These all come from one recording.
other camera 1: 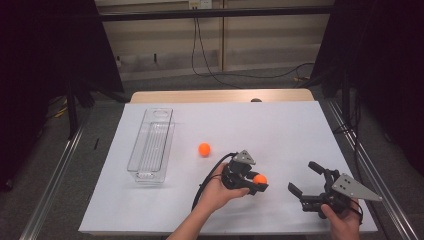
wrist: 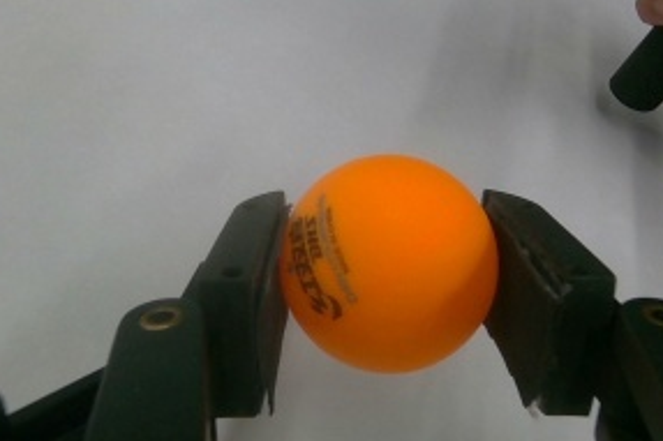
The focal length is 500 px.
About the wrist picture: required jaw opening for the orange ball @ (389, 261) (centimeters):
3.4
